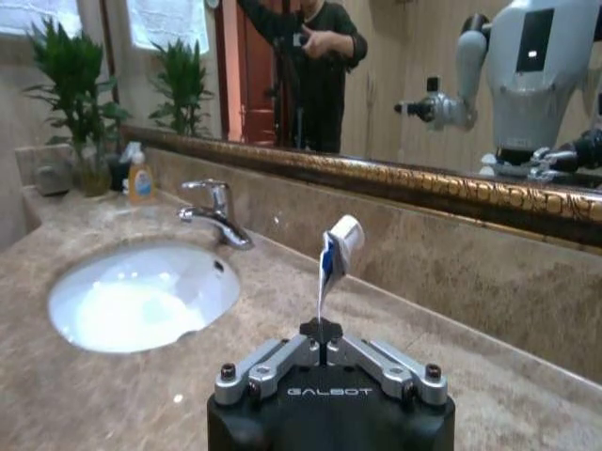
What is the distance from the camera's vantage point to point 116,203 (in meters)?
1.051

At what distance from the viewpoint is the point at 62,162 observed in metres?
1.141

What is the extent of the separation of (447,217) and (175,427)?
15.68 inches

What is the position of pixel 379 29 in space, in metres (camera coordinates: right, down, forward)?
(0.639, -1.276, 2.553)

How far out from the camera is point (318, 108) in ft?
5.741

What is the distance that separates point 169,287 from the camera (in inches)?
23.73

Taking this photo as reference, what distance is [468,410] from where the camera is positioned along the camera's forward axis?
1.141ft

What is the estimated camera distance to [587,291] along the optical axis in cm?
34.1

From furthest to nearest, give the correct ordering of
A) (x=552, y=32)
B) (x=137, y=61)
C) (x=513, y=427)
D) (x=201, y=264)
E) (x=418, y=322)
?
(x=137, y=61) → (x=552, y=32) → (x=201, y=264) → (x=418, y=322) → (x=513, y=427)

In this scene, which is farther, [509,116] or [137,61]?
[137,61]

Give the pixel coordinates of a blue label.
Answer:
[333,258]

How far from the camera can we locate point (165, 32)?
155.9cm

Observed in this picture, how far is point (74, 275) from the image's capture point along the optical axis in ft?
2.059

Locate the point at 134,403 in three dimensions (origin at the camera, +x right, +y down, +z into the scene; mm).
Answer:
(-205, 156, 368)

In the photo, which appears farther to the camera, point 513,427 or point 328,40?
point 328,40

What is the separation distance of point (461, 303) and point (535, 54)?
89.9 cm

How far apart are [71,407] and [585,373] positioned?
608mm

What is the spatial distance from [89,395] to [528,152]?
1327 mm
